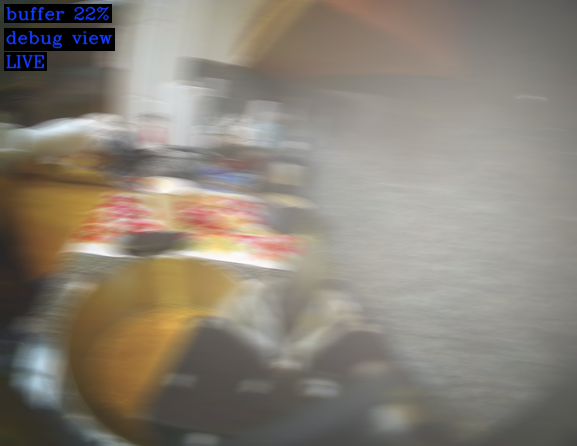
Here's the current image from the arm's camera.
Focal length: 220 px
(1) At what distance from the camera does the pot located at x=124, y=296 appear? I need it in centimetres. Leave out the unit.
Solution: 20.9
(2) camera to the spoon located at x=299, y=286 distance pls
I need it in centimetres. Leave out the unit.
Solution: 8.8
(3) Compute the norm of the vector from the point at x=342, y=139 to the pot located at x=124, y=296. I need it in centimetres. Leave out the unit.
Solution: 64.6
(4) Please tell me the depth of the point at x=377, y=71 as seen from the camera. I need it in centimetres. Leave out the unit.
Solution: 47.4
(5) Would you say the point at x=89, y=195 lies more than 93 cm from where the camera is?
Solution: yes
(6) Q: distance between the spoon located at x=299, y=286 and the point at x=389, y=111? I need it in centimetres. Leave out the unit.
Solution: 51.7
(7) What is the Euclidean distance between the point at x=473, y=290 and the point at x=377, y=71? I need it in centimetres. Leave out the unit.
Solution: 50.6
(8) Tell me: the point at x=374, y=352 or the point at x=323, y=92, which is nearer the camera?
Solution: point at x=374, y=352
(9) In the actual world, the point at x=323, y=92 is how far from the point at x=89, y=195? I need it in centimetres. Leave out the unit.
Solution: 234.9
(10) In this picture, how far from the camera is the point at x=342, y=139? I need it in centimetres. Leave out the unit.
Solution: 64.8
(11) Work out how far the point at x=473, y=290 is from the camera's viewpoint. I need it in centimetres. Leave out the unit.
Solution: 26.7
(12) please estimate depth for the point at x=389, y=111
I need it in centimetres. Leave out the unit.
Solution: 46.1
